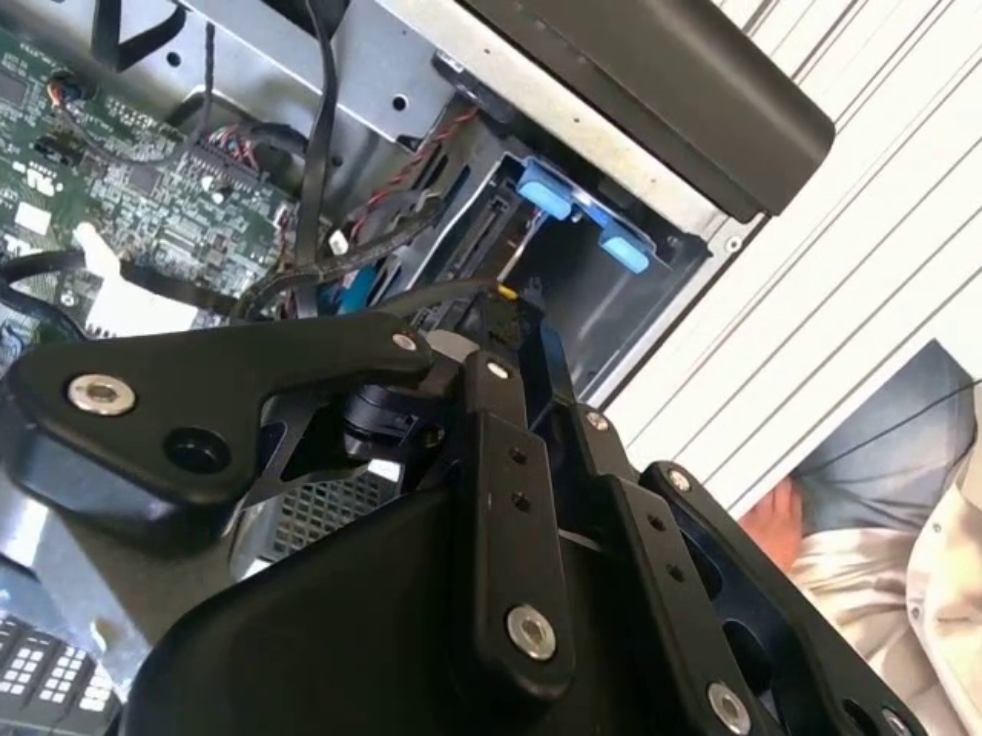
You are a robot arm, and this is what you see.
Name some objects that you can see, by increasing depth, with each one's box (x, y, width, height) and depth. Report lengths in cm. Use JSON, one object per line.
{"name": "black cable", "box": [120, 261, 116, 56], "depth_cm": 19.9}
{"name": "black cable", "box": [91, 0, 96, 74], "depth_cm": 20.1}
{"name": "black cable", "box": [295, 0, 43, 317], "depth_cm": 21.7}
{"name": "black cable", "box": [52, 23, 163, 144], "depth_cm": 27.6}
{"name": "black cable", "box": [236, 123, 72, 35], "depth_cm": 27.7}
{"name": "green circuit board", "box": [0, 28, 293, 297], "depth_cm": 29.8}

